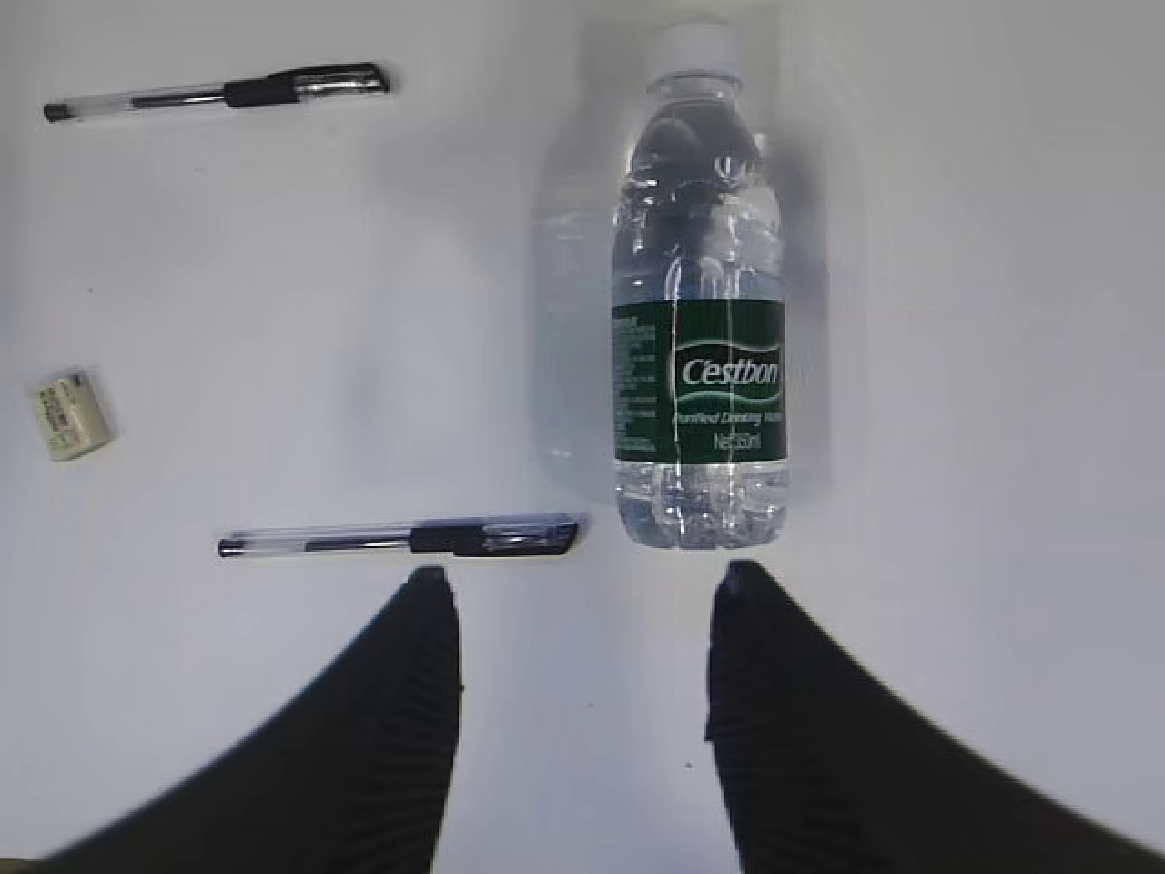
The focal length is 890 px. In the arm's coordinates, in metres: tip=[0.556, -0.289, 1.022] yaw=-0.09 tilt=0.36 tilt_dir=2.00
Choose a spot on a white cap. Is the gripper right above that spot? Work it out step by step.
White cap: pixel (688, 46)
Where the gripper would land: (663, 419)
Error right in the image: about 0.005 m
Error up in the image: about 0.122 m
Image right, in the arm's axes = (cos(yaw), sin(yaw)) = (cos(-0.09), sin(-0.09)) = (0.996, -0.090)
Image up, in the arm's axes = (-sin(yaw), cos(yaw)) = (0.090, 0.996)
Move = error right * image right + error up * image up = 0.005 * (0.996, -0.090) + 0.122 * (0.090, 0.996) = (0.016, 0.121) m
Goal = tip + move = (0.556, -0.289) + (0.016, 0.121) = (0.572, -0.168) m
Distance to move = sqrt(0.016^2 + 0.121^2) = 0.122 m
Lined up (within 0.02 m)? 0.122 >= 0.02, so no
